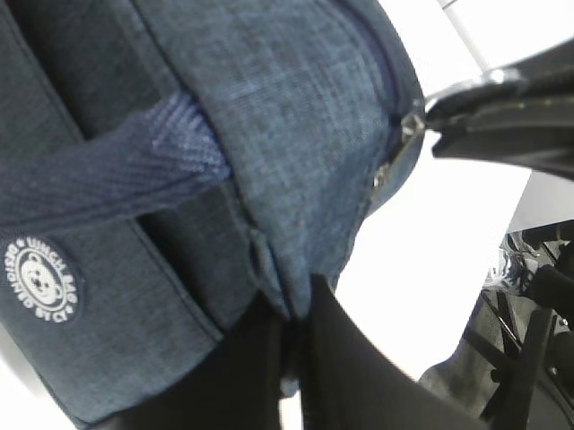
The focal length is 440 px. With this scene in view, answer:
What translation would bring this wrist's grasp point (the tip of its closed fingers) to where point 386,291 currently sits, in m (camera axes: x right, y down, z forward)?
(0.084, 0.048, 0.266)

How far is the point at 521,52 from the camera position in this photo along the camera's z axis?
1.937 feet

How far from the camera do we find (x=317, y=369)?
0.076 meters

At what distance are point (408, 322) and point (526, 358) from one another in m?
0.174

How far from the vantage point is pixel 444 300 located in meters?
0.426

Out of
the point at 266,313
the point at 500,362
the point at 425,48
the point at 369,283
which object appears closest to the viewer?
the point at 266,313

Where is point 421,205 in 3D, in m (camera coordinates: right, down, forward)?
(0.137, 0.005, 0.448)

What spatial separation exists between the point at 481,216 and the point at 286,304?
0.464 meters

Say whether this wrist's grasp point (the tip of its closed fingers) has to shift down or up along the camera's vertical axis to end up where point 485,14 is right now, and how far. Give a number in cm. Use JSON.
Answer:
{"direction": "up", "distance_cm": 27.6}

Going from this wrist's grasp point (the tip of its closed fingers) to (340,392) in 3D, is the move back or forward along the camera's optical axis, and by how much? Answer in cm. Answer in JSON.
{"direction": "back", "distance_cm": 5.5}

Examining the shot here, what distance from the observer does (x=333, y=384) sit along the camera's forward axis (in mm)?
69

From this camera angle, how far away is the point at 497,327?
134.4cm

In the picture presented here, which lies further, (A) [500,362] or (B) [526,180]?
(A) [500,362]

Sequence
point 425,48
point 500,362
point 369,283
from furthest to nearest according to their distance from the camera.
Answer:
point 500,362 → point 425,48 → point 369,283

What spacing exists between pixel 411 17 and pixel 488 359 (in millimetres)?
1150

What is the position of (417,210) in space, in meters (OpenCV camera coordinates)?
(0.130, 0.011, 0.442)

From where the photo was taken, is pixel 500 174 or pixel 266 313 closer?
pixel 266 313

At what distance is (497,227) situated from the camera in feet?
1.692

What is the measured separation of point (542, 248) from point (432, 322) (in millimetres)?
1097

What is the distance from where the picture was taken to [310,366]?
86mm

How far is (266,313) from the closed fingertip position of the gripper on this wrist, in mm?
28

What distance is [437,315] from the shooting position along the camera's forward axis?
0.414m

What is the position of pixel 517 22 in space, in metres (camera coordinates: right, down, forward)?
(0.296, -0.229, 0.573)

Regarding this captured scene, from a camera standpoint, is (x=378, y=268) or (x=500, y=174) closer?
(x=378, y=268)

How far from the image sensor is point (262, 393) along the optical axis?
0.065 m

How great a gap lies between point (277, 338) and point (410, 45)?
0.504 m

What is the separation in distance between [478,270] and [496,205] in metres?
0.100
